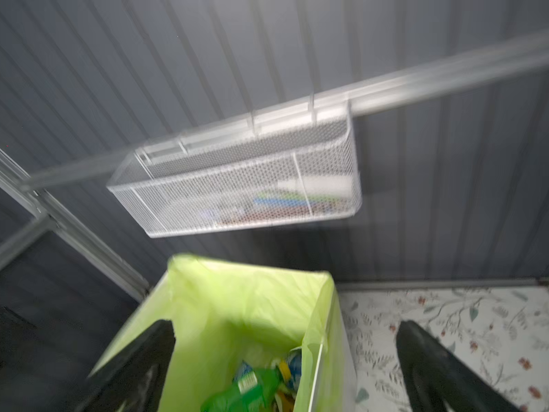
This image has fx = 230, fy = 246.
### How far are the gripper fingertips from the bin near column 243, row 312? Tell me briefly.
Around 37.3cm, I'd say.

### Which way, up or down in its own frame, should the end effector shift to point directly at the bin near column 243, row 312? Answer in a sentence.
It's down.

